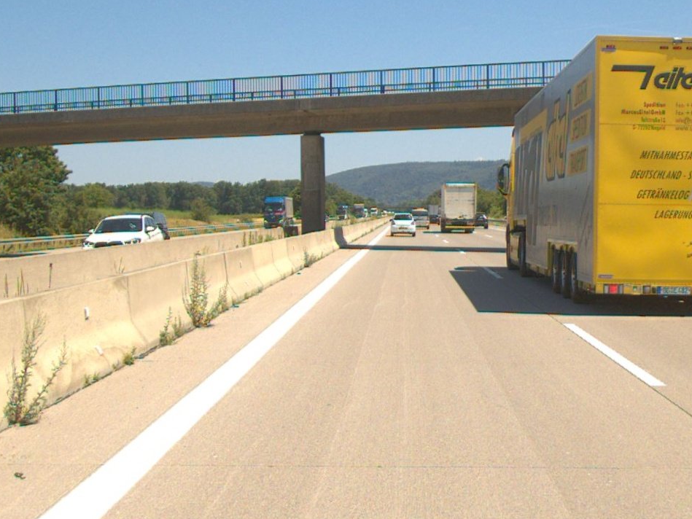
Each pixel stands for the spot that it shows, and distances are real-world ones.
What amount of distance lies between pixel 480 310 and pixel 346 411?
383 inches

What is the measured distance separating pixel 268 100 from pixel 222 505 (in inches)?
1830

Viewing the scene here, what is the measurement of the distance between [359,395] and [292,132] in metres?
46.7

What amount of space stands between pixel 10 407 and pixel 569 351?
649 centimetres

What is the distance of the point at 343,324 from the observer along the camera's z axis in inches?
630

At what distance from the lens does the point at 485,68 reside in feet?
158

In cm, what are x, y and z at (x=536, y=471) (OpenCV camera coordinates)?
(113, 120, 696)

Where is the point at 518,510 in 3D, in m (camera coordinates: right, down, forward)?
(0.90, 1.25, 6.16)

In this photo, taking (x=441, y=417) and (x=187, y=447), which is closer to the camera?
(x=187, y=447)

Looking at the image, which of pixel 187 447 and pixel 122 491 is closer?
pixel 122 491

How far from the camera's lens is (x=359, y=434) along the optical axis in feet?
26.9

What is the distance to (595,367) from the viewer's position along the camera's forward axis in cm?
1161

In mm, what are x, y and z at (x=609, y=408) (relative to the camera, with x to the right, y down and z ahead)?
(2073, 1120, 9196)

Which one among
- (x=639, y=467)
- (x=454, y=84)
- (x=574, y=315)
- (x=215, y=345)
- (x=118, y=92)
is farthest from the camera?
(x=118, y=92)

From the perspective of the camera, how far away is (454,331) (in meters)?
15.1

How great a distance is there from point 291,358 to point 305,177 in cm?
4132

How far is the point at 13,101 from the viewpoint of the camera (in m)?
57.7

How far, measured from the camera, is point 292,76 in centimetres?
5178

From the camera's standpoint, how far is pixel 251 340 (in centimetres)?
1422

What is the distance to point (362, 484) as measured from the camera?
6661 mm

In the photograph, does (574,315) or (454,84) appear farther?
(454,84)

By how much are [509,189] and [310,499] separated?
27006 mm

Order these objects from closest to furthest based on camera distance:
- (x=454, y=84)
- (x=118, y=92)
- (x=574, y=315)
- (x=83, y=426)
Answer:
(x=83, y=426) < (x=574, y=315) < (x=454, y=84) < (x=118, y=92)
